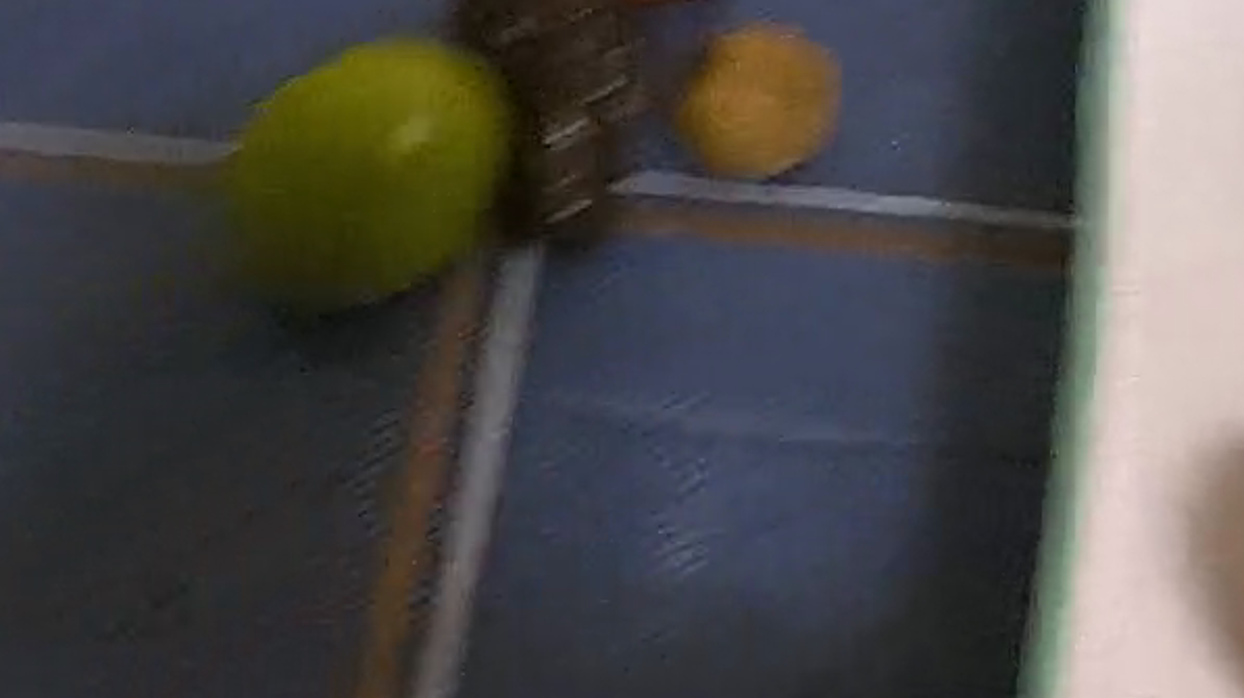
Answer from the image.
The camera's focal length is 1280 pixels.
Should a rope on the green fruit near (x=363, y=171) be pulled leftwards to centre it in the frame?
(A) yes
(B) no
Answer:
B
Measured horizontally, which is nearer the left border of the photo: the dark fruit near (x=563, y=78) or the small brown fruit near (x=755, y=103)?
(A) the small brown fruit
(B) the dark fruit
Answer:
B
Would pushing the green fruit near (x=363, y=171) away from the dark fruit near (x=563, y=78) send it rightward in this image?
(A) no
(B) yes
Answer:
A
